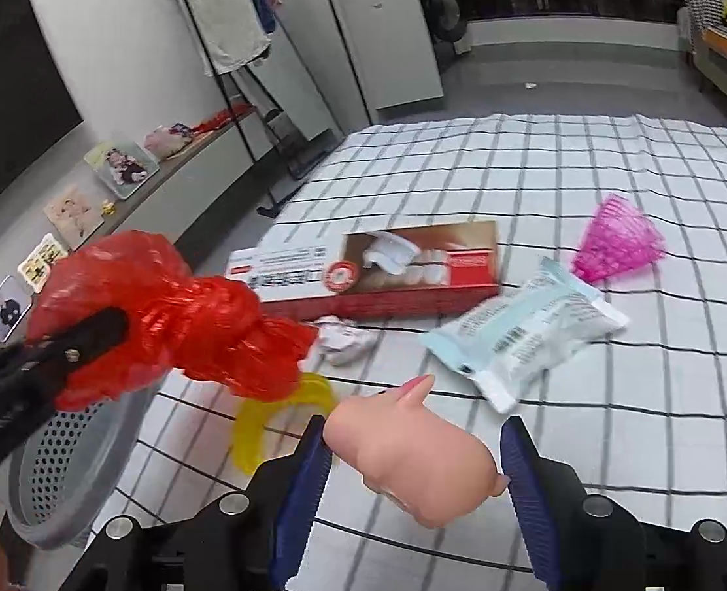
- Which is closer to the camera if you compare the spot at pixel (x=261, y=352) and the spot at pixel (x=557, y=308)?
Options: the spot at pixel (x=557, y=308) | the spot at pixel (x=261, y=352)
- the spot at pixel (x=261, y=352)
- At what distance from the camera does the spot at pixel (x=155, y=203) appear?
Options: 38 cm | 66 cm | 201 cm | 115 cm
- 115 cm
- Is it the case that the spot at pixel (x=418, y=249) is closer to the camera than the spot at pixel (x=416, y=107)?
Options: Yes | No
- Yes
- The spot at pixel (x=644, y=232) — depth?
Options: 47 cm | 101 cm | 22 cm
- 22 cm
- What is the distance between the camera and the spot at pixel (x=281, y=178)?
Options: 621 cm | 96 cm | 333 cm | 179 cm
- 179 cm
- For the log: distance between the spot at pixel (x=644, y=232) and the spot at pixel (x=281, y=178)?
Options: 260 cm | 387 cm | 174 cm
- 174 cm
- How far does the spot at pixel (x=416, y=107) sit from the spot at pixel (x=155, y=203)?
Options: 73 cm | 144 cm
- 144 cm
